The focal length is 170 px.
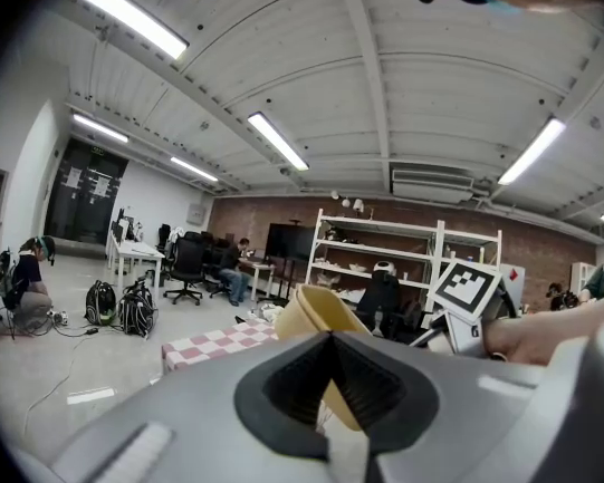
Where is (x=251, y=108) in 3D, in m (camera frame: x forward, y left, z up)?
(1.993, 0.733, 1.817)

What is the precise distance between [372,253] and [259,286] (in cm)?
278.3

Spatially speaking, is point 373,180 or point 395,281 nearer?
point 395,281

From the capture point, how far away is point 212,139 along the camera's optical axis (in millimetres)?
2884

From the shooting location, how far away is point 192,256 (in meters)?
2.75

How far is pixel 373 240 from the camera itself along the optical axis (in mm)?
2994

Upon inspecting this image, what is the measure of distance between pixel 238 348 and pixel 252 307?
2529 millimetres

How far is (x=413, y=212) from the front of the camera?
9.075 ft

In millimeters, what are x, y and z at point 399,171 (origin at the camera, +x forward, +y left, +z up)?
(2245, -1462, 1118)

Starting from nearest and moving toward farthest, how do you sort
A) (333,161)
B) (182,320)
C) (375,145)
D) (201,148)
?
(182,320), (375,145), (333,161), (201,148)

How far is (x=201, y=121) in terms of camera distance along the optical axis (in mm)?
2340

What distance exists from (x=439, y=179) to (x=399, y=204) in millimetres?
948

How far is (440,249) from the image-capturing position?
6.316ft

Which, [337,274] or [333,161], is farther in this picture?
[337,274]

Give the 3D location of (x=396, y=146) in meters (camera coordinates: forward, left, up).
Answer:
(2.031, -1.319, 1.403)

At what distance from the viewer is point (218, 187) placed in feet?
17.28

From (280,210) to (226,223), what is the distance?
6.934 ft

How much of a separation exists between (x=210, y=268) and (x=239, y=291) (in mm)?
804

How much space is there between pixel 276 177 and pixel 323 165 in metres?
1.45

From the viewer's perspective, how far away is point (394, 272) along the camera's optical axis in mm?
2383

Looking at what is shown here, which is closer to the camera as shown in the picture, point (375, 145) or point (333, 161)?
point (375, 145)

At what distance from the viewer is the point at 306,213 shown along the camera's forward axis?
12.673 ft

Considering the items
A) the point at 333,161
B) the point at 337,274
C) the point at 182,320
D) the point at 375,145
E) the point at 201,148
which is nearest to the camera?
the point at 182,320
